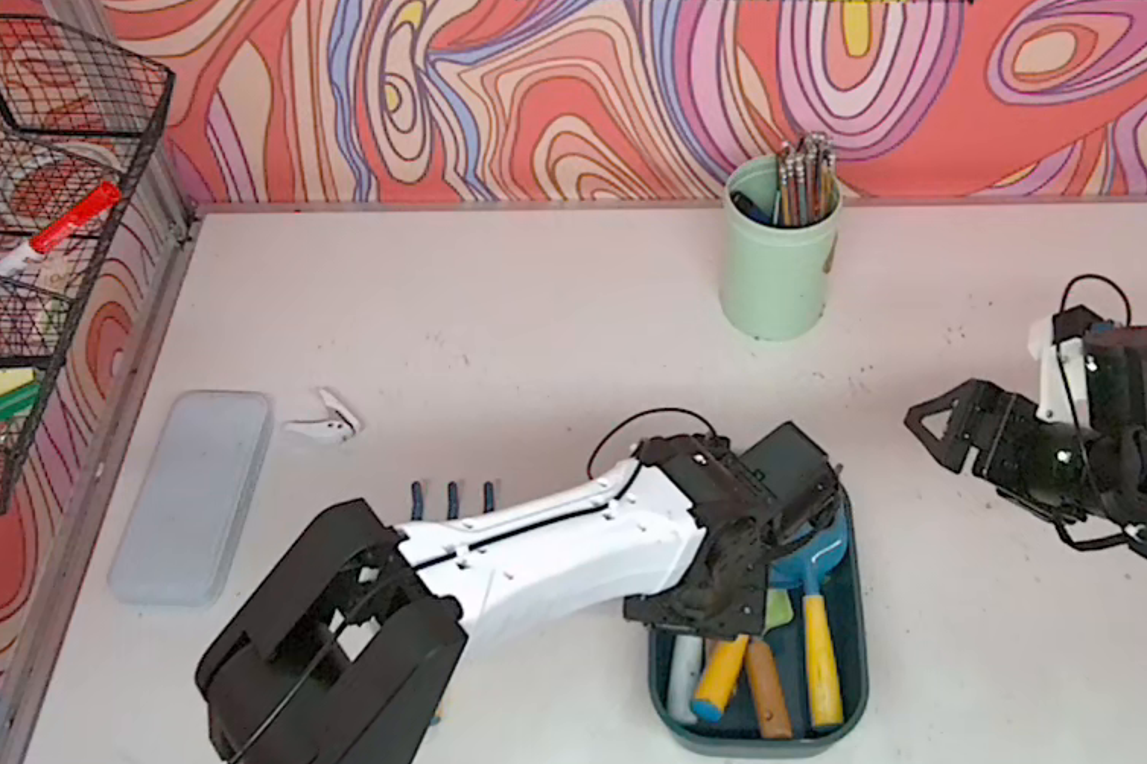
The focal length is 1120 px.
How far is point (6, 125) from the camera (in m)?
0.905
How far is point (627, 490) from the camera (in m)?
0.603
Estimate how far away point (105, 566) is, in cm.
94.4
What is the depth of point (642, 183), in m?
1.253
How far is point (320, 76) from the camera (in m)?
1.139
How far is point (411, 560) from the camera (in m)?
0.503
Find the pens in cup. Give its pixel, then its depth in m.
(803, 183), 1.025 m
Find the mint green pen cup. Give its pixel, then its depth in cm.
(781, 213), 106.3 cm
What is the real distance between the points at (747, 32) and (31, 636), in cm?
85.4
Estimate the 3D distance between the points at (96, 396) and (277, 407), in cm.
20.4
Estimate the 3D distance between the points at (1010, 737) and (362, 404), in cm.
63.6
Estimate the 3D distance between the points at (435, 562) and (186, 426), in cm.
62.3
